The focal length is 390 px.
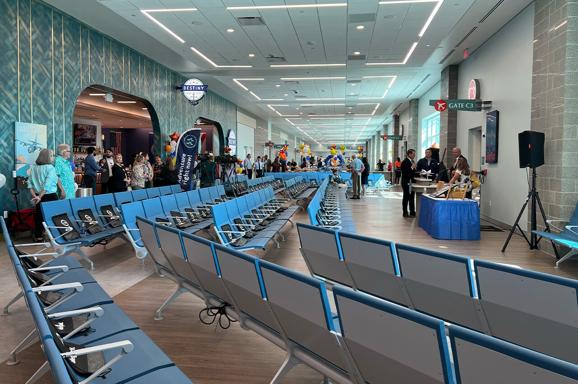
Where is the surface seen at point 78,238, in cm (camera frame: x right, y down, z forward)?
(-265, 58, 486)

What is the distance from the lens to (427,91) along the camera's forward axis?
1659 cm

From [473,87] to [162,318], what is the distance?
10.2 meters

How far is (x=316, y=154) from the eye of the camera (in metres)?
71.7

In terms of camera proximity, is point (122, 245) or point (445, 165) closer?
point (122, 245)

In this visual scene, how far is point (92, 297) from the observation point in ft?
8.50

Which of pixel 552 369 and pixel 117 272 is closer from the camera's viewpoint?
pixel 552 369

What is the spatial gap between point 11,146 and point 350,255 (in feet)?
22.8

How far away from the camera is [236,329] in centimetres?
321

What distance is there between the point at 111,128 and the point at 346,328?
2437cm

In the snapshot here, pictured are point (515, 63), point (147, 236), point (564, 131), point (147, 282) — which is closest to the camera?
point (147, 236)

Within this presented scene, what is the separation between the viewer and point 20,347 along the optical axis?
2590mm

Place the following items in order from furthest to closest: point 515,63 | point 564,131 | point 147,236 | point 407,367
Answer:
point 515,63, point 564,131, point 147,236, point 407,367

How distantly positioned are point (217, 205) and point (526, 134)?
16.2 feet

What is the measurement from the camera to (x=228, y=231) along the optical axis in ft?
14.3

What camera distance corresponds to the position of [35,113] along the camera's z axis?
7520 mm

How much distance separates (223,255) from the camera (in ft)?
7.99

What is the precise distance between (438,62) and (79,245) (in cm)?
1101

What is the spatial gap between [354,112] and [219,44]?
47.7 feet

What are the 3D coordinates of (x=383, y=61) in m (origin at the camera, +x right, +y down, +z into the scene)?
(2.75, -3.80, 11.20)

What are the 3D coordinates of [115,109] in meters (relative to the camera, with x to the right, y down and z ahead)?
(-7.45, -3.56, 16.56)

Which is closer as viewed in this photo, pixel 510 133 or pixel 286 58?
pixel 510 133

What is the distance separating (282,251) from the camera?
593 cm
